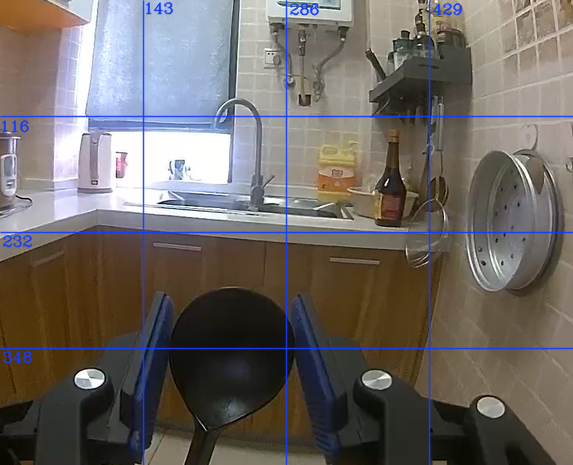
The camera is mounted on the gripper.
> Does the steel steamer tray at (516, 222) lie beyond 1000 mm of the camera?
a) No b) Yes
a) No
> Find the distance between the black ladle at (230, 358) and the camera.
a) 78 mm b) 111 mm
b) 111 mm
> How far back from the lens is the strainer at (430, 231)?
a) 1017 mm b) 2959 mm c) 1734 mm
a) 1017 mm
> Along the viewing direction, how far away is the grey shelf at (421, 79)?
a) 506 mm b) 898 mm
b) 898 mm
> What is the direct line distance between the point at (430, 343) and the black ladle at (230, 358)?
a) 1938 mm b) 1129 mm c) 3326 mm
b) 1129 mm
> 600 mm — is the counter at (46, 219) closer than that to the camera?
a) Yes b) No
b) No
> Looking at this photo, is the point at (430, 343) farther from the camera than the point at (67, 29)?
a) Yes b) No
b) No
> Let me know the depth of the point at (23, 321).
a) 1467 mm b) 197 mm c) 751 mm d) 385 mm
c) 751 mm
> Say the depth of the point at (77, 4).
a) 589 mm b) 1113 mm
b) 1113 mm
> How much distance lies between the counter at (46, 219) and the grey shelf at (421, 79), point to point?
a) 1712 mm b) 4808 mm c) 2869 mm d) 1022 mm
d) 1022 mm
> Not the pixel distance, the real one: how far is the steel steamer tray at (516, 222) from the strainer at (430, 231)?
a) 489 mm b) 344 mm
b) 344 mm
